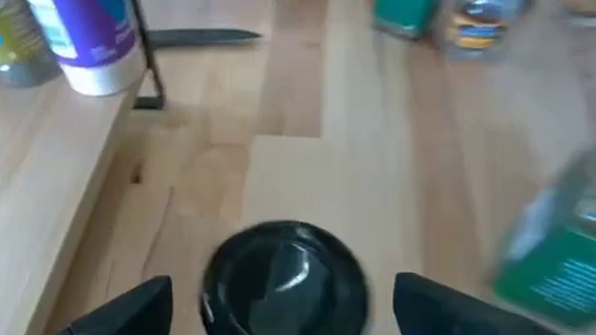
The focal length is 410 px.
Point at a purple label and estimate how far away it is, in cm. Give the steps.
Position in the image: (83, 18)
Endpoints: (42, 27), (131, 27)
Size in pixels = 131 - 42 = 89 px
Real size ≈ 4.4 cm
Depth = focal length * real size / size in pixels = 410 * 4.4 / 89 = 20.3 cm
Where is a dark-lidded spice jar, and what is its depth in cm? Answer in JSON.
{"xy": [284, 291], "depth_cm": 10.4}
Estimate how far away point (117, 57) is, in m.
0.222
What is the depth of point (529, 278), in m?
0.173
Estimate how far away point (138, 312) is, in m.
0.081
